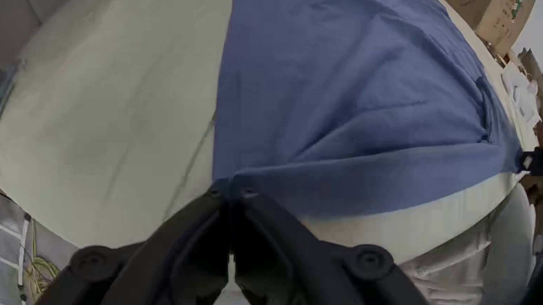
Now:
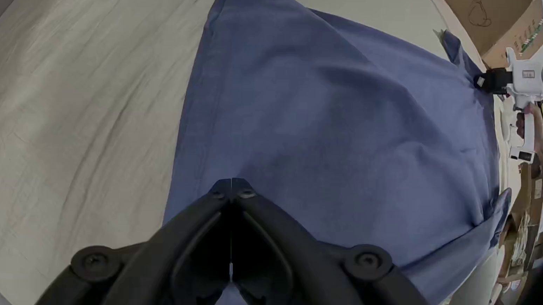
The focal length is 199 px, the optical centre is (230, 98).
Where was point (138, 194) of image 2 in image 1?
[214, 64]
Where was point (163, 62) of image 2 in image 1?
[223, 8]
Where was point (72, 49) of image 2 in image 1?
[151, 7]
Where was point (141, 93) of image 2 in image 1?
[211, 20]
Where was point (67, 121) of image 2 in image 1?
[154, 37]
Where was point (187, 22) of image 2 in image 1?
out of view
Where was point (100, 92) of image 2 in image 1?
[181, 22]
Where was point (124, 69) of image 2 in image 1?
[197, 11]
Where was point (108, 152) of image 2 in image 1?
[190, 46]
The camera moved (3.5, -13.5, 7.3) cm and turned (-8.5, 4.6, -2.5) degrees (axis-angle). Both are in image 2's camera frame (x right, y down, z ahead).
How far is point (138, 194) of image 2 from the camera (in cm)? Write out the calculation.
Match in image 1: (214, 64)
Lens distortion: too large to triangulate
Estimated depth ≈ 12.2 cm
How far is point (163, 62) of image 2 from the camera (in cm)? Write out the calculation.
Match in image 1: (223, 8)
Lens distortion: too large to triangulate
Estimated depth ≈ 16.9 cm
